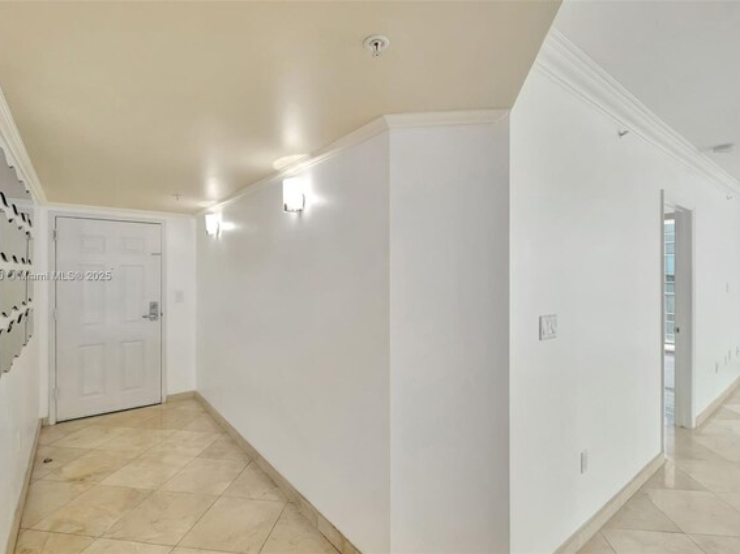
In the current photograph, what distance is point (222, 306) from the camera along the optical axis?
3.67 metres

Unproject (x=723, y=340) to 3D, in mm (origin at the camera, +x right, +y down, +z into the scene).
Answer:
(3973, 720, 4353)

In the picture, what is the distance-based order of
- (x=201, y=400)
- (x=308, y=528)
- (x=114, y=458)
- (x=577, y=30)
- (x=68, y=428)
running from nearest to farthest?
(x=577, y=30) < (x=308, y=528) < (x=114, y=458) < (x=68, y=428) < (x=201, y=400)

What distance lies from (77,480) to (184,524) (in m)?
1.12

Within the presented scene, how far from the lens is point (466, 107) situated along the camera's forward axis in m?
1.61

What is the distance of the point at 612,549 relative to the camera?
2.05m

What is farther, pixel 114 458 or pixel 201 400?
pixel 201 400

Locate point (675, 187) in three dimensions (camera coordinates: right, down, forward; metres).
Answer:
(2.48, -0.73, 3.14)

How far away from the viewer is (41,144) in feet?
6.76

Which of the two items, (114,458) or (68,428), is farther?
(68,428)

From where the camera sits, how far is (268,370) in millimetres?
2784

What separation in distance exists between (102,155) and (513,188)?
238 cm

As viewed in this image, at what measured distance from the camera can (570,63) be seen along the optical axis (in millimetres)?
1861

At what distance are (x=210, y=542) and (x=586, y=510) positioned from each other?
211 cm

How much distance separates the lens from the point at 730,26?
169 cm

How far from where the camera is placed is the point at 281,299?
2.59 meters

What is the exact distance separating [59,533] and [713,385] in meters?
5.75

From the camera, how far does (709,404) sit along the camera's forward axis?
400 cm

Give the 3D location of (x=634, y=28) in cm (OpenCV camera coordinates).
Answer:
(113, -106, 164)

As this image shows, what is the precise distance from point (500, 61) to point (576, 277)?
4.07 ft

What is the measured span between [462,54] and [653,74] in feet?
4.93

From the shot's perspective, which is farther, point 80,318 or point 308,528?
point 80,318

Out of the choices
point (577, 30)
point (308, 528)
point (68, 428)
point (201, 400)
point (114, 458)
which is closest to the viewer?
point (577, 30)
